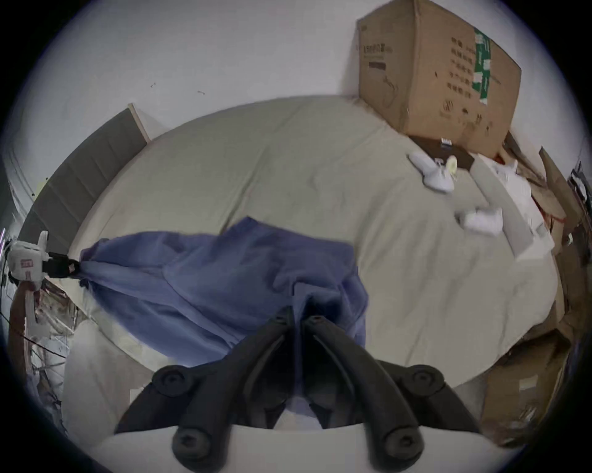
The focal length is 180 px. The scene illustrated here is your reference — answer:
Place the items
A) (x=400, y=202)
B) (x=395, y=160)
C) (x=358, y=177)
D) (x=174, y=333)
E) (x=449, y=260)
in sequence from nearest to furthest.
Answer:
(x=174, y=333)
(x=449, y=260)
(x=400, y=202)
(x=358, y=177)
(x=395, y=160)

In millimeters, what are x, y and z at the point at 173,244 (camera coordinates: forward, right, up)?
(244, -203, -13)

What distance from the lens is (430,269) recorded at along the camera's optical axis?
18.7cm

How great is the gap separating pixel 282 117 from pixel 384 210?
52.2 centimetres

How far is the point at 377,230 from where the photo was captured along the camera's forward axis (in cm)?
23.0

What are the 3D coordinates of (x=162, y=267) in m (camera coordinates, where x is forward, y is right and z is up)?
(0.217, -0.205, -0.047)

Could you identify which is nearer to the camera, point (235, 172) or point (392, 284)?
point (392, 284)

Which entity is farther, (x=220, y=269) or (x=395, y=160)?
(x=395, y=160)

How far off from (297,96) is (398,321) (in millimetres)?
1084

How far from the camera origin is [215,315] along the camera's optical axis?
0.569 feet

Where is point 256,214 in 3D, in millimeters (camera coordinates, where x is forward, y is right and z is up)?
(267, -62, 34)

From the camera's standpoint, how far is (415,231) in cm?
22.2

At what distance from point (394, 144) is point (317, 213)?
1.083ft

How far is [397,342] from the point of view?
145 millimetres

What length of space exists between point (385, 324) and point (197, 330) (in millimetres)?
213

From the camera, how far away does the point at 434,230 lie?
0.22m

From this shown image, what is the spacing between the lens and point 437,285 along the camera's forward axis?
173mm

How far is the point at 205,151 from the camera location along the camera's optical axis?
44.9 cm

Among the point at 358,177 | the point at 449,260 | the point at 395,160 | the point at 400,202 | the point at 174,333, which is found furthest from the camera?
the point at 395,160

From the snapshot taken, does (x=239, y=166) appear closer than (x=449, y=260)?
No

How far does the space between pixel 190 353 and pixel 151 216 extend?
322mm

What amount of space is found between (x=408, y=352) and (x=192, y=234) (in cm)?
34.3

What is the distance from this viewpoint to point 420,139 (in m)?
0.40
